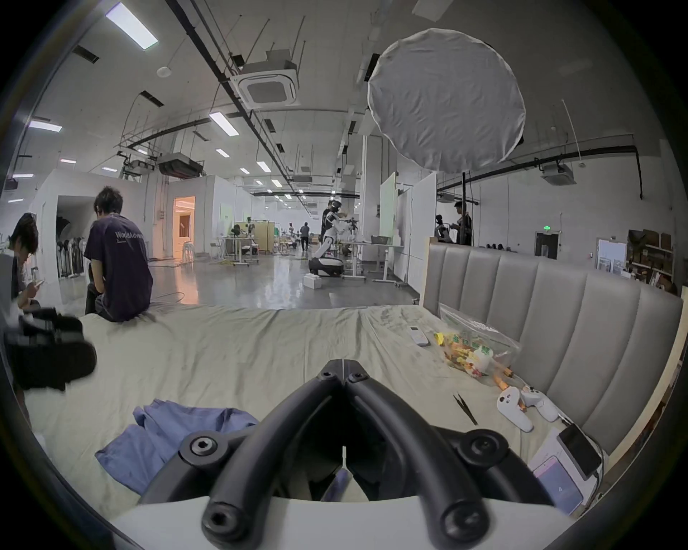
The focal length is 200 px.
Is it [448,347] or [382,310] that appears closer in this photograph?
[448,347]

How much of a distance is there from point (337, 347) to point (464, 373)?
413mm

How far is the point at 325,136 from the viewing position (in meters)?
5.963

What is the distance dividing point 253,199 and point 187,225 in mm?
2641

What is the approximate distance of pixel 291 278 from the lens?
3905mm

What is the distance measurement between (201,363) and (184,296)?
288.5 cm

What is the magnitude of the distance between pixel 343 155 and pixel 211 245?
5.553m

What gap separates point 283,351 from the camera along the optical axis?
60.4 centimetres

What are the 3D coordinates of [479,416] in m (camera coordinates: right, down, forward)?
(0.309, 0.322, 0.321)

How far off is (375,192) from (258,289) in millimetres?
4338

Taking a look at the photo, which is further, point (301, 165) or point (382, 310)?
point (301, 165)

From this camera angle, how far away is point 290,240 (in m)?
6.753

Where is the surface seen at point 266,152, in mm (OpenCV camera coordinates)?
(-2770, -4333, 6020)

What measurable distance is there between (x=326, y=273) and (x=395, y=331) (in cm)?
335.3

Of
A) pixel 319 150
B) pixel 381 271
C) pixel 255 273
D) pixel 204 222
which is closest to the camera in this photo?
pixel 255 273

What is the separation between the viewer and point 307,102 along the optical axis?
446.2cm

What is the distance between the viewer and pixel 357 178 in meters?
6.789

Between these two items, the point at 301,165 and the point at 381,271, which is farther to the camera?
the point at 301,165

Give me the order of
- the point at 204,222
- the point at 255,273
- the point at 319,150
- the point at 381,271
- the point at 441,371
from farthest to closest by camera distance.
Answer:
the point at 319,150 → the point at 204,222 → the point at 381,271 → the point at 255,273 → the point at 441,371

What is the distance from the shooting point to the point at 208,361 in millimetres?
480

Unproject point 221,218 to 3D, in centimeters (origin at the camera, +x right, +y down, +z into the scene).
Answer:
(-433.5, -201.2, 617.5)

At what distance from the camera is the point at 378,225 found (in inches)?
226.98

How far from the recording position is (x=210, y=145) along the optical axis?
5.241 metres
